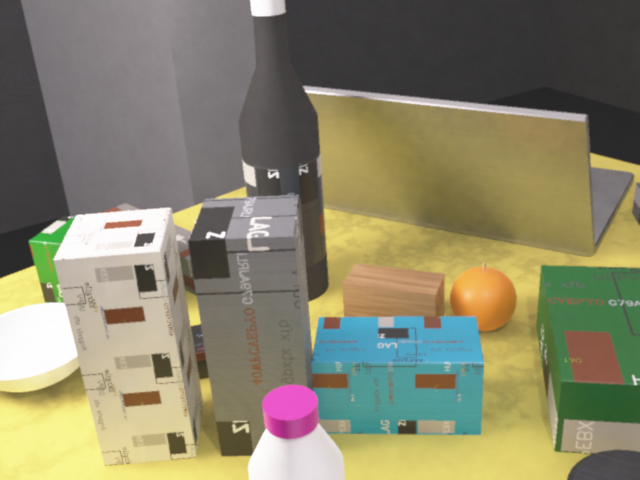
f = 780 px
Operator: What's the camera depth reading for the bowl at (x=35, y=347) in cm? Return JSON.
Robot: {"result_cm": 74.3}
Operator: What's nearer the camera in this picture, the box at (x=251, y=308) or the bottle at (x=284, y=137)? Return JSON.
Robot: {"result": "box"}
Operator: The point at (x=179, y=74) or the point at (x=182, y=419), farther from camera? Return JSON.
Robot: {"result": "point at (x=179, y=74)"}
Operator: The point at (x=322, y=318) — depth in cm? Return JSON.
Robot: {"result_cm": 63.8}
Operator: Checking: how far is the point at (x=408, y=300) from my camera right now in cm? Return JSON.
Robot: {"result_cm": 70.3}
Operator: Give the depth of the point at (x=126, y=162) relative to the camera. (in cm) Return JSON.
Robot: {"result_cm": 186.3}
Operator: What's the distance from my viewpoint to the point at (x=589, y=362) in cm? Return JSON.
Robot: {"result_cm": 56.8}
